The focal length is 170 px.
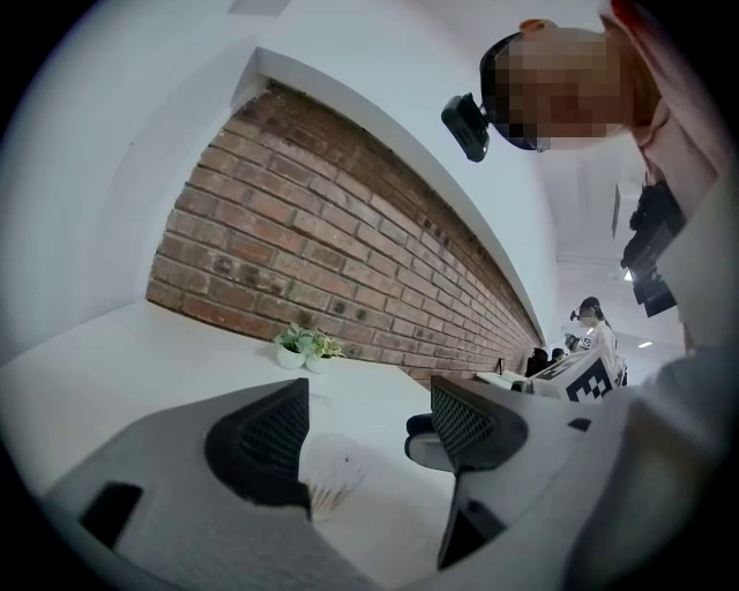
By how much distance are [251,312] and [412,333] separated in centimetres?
55.7

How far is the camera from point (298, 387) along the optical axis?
0.265ft

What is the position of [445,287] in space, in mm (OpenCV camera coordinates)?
(334, -31, 737)

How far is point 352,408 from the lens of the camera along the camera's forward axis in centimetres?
29.4

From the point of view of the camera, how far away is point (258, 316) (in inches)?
15.45

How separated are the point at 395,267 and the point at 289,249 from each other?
341mm

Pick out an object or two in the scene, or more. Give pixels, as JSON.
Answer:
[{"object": "container", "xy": [330, 477]}]

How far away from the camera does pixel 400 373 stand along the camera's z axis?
0.576 metres

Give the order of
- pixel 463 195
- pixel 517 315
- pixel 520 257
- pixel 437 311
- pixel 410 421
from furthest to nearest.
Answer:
1. pixel 517 315
2. pixel 520 257
3. pixel 437 311
4. pixel 463 195
5. pixel 410 421

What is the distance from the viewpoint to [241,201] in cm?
33.6

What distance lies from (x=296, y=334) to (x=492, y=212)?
85.4 cm

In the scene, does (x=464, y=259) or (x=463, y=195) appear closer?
(x=463, y=195)

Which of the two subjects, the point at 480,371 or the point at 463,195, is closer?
the point at 463,195

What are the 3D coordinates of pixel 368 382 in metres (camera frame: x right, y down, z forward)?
(-0.003, 0.229, 0.425)

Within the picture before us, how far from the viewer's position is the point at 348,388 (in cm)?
35.9

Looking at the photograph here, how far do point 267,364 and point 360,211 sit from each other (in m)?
0.471

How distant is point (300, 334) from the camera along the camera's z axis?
0.351m

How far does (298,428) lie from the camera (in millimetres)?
73
